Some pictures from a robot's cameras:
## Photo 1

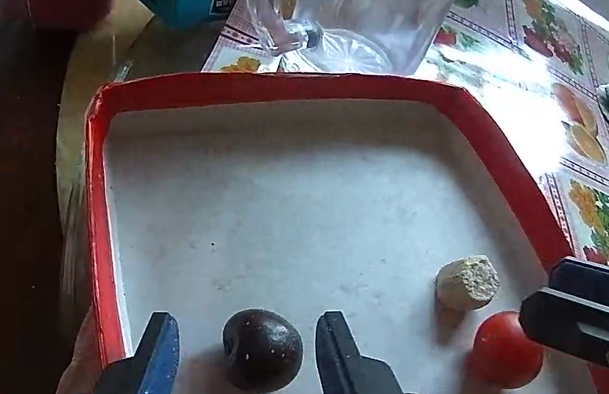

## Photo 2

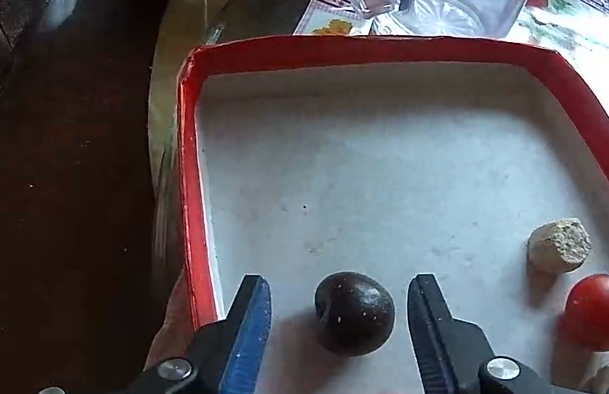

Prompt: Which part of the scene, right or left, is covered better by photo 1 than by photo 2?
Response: right

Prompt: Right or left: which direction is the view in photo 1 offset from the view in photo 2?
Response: right

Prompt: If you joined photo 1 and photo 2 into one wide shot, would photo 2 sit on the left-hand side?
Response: yes

